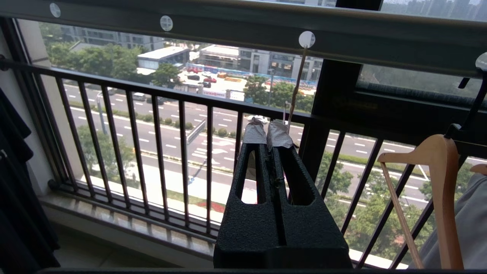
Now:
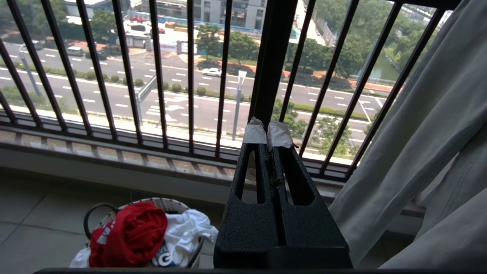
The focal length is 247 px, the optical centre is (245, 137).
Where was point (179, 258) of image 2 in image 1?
out of view
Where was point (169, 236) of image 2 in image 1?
out of view
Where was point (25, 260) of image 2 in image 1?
out of view
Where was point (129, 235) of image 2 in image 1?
out of view
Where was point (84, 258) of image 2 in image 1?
out of view
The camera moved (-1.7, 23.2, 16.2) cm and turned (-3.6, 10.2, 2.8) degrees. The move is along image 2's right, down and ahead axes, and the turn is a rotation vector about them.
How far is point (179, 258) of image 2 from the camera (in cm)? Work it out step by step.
In image 1: out of view, so can't triangulate
Depth by eye ~ 72.8 cm
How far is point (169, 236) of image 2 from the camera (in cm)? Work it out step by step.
In image 1: out of view, so can't triangulate
Depth by eye ~ 78.6 cm
